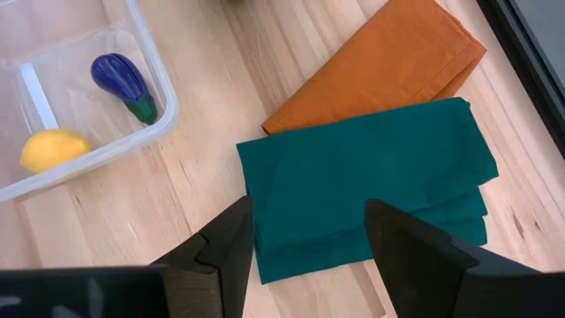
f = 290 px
From the spot where the gripper fingertips meet, where is the lemon? I want three numbers in centimeters, along the camera axes x right, y down, z forward. -> (-19.7, -3.2, 12.5)
Output the position of the purple eggplant minus the position of the fingertips, along camera axes x right, y down, z forward, in centimeters. -> (-15.5, -9.5, 14.4)
Estimate the white strip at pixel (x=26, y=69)'s position minus the fingertip point, component-wise along the camera axes x right, y down, z forward, in centimeters. -> (-26.1, -11.0, 17.3)
